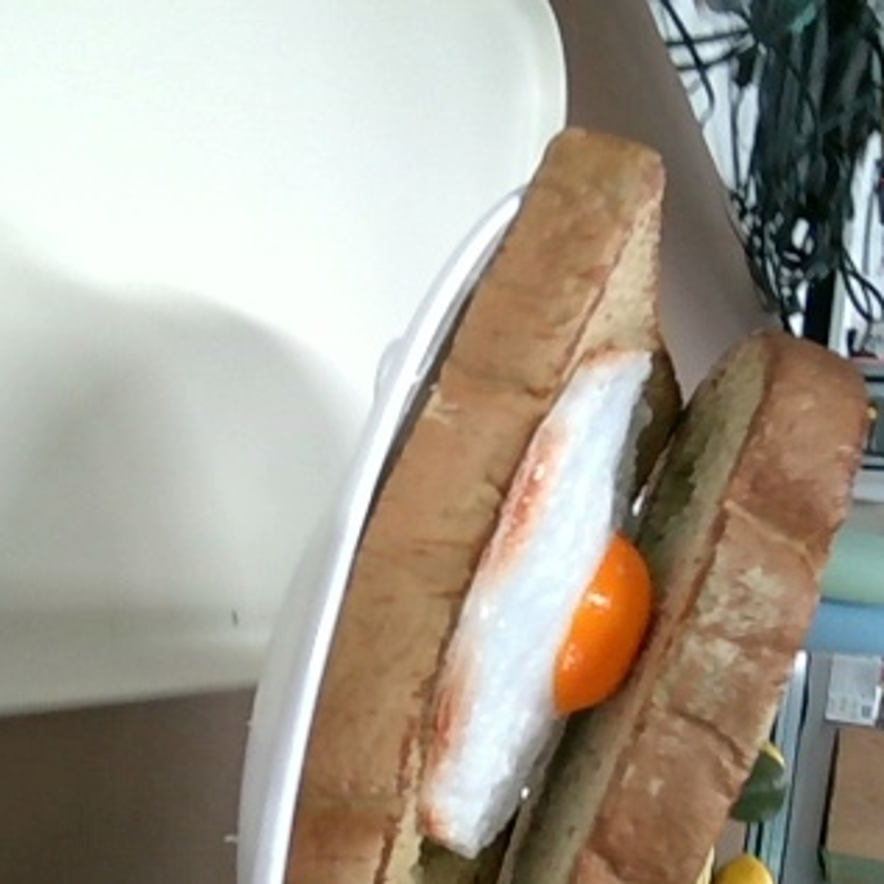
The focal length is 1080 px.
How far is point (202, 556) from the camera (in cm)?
27.4
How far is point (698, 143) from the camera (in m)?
0.729
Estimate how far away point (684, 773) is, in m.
0.164
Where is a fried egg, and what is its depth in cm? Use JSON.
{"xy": [598, 626], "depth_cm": 17.2}
